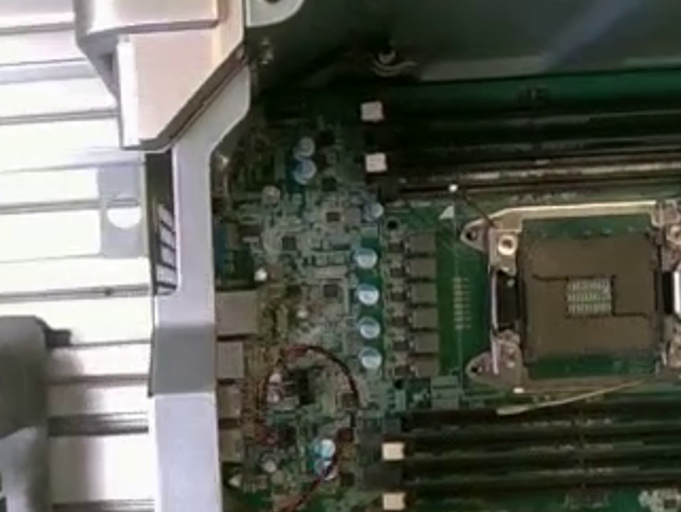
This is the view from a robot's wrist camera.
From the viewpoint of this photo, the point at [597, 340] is 363 millimetres away.
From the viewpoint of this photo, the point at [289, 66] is 318 millimetres away.
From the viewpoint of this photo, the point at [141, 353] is 365 millimetres away.
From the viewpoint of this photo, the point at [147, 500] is 360 millimetres away.
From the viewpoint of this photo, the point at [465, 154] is 363 millimetres away.
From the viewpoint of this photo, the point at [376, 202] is 357 millimetres away.
